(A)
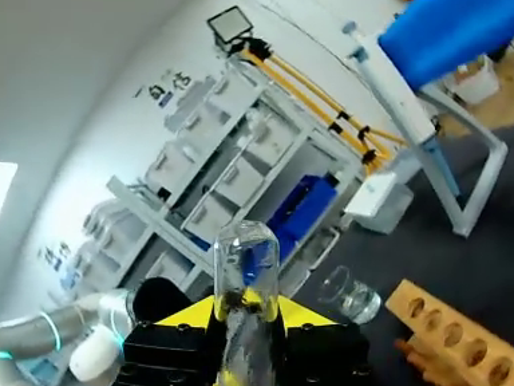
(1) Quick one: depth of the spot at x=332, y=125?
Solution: Roughly 5.5 feet
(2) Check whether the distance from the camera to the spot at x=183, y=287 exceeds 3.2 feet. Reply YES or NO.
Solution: YES
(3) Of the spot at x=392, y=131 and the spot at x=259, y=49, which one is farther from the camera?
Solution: The spot at x=392, y=131
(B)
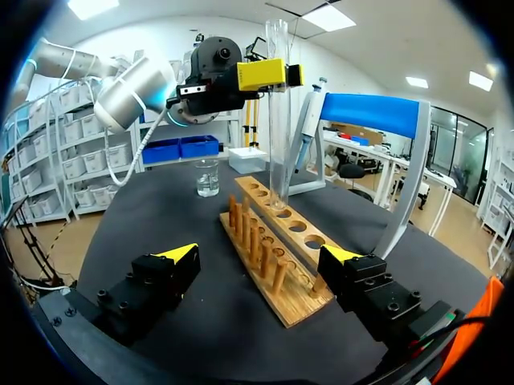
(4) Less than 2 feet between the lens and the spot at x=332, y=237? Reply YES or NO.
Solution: YES
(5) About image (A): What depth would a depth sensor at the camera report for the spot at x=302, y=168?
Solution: Roughly 7.8 feet
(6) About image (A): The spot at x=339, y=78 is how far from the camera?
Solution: Roughly 7.7 feet
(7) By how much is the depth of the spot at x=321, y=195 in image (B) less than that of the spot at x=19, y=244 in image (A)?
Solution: 6.1 feet
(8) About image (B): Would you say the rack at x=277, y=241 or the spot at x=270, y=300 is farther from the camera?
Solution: The rack at x=277, y=241
